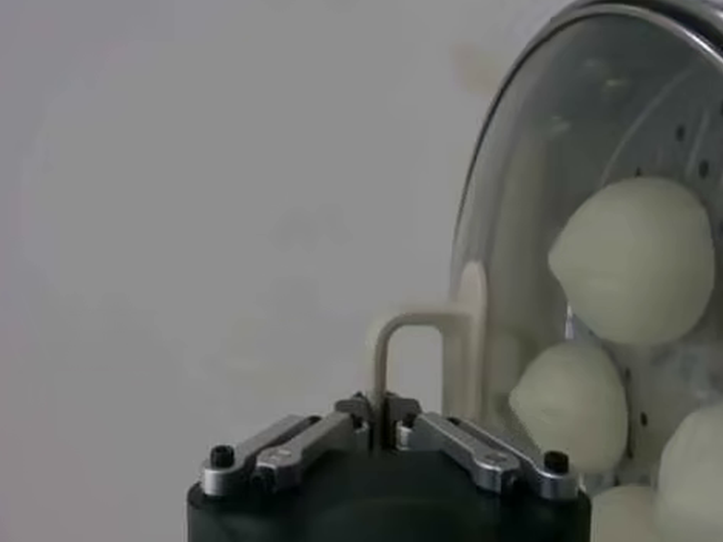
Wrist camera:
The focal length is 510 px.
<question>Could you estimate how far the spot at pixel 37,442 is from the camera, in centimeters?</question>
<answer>Roughly 46.8 cm from the viewpoint.</answer>
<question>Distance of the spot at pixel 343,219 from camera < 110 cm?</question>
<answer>yes</answer>
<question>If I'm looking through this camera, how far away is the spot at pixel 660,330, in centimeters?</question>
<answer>22.0 cm, roughly.</answer>
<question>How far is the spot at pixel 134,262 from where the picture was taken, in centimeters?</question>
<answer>Approximately 48.7 cm.</answer>
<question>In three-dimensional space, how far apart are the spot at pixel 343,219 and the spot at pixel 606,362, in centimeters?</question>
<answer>About 30.2 cm apart.</answer>
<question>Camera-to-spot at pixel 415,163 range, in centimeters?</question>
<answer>Looks like 53.4 cm.</answer>
